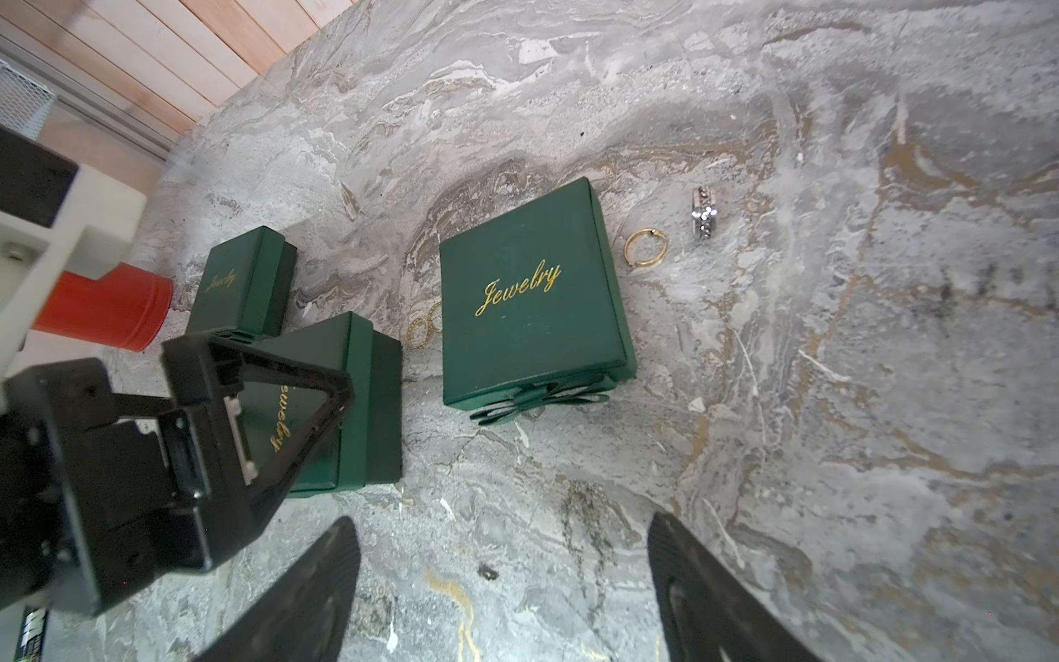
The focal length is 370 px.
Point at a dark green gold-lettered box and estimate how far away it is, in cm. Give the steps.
Pixel: (535, 341)
Edges: (502, 215), (545, 404)
Span in pixels = √((545 - 502)² + (404 - 215)²) = 194 px
True span ≈ 9.2 cm
Distance from the camera = focal length · true span / span in pixels = 370 · 9.2 / 194 = 17.5 cm
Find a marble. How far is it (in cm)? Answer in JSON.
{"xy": [836, 417], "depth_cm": 13.4}
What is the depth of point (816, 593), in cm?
12.4
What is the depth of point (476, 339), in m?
0.17
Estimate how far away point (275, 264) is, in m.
0.31
